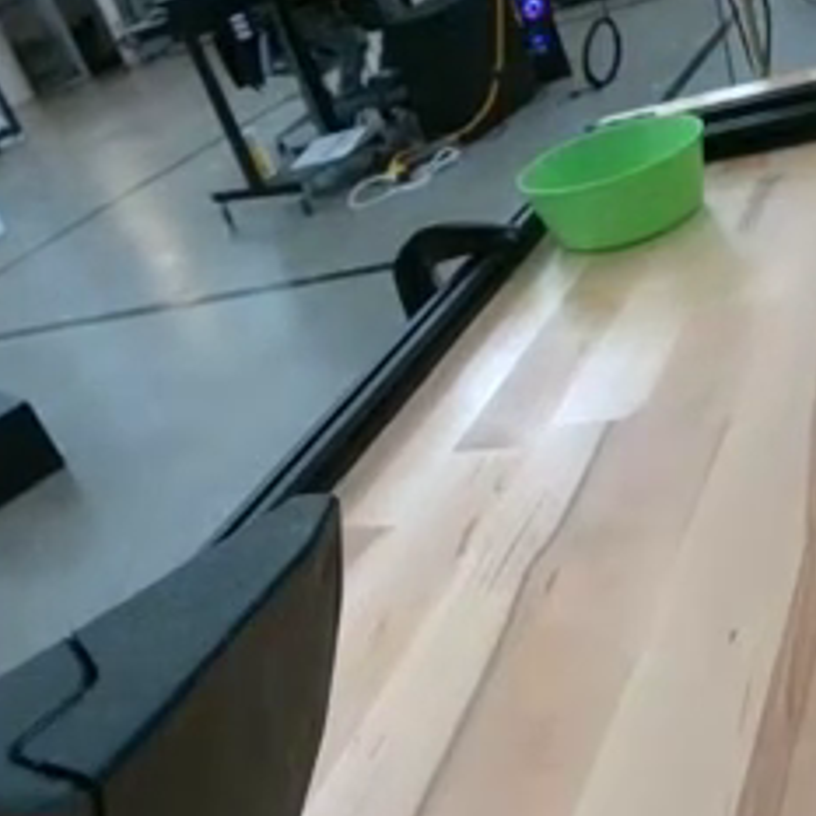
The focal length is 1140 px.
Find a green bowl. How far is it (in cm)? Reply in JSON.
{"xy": [614, 187], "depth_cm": 68.2}
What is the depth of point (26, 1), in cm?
558.8
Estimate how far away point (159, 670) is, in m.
0.07
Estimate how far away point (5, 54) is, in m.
5.58
